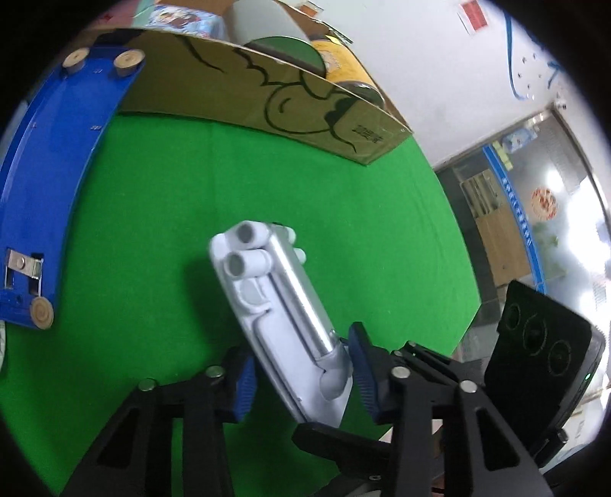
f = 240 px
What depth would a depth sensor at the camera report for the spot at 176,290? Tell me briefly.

Looks like 0.117 meters.

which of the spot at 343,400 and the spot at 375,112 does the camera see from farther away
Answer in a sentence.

The spot at 375,112 is further.

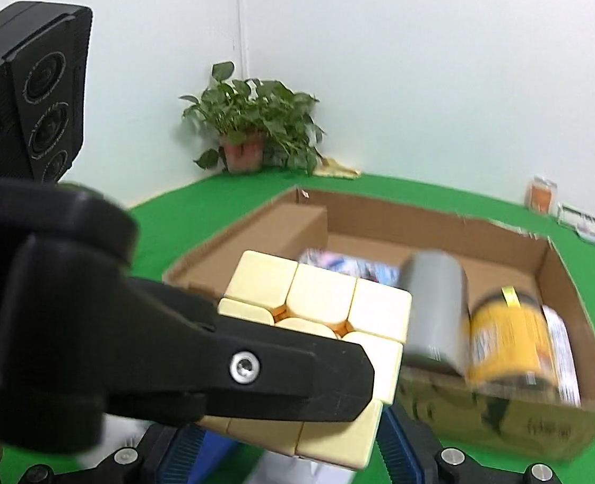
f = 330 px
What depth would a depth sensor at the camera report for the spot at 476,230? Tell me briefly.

Looks like 0.432 meters.

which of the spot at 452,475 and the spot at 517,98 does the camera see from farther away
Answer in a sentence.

The spot at 517,98 is further.

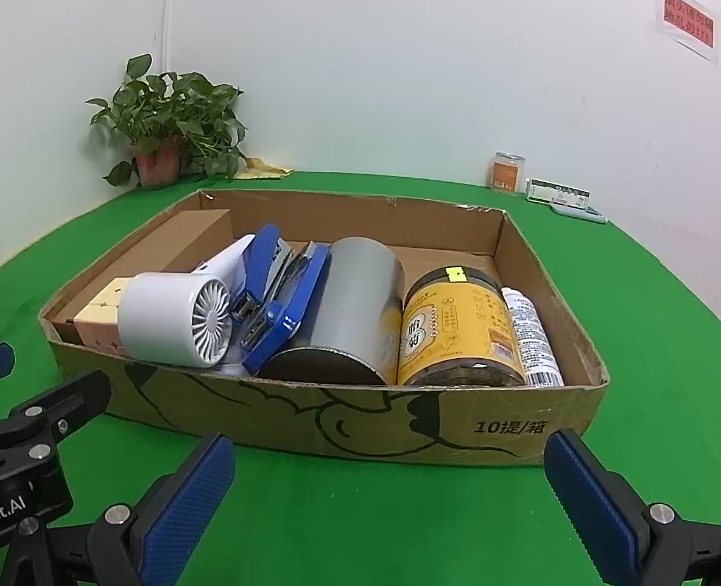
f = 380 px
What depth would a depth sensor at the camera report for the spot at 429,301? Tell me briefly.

Looks like 0.241 meters.

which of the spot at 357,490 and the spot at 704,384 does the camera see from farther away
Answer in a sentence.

The spot at 704,384 is further.

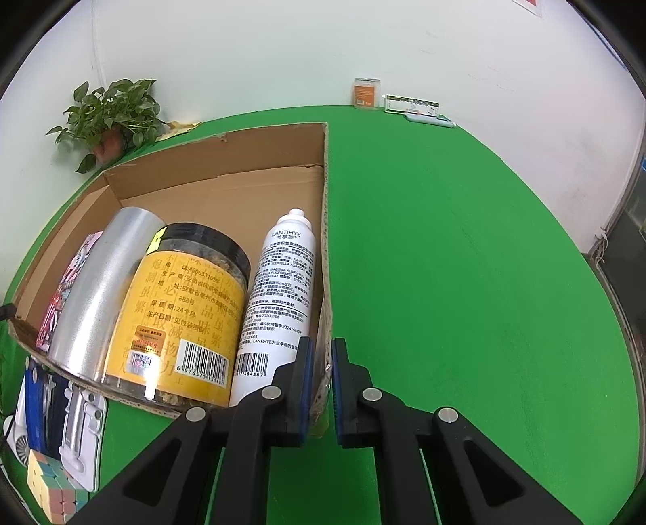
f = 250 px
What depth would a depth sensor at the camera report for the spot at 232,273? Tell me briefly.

Looks like 0.136 meters.

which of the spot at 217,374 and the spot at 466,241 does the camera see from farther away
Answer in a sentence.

The spot at 466,241 is further.

